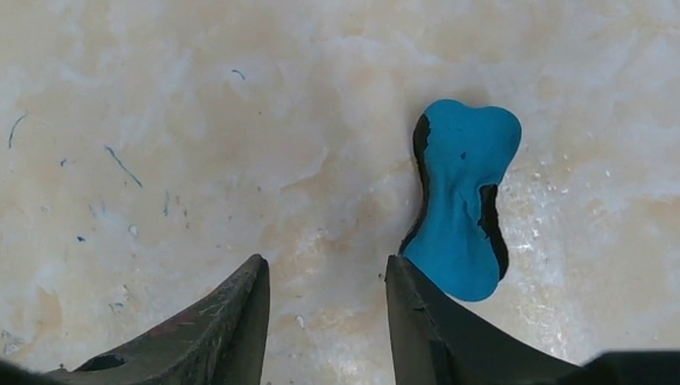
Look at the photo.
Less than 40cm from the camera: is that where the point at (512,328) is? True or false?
True
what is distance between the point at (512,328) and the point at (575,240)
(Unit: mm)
Around 44mm
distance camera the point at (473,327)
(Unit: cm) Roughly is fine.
Around 9cm
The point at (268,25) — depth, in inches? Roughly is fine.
Around 8in
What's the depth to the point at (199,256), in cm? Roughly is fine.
Around 22cm
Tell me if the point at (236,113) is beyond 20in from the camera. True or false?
False
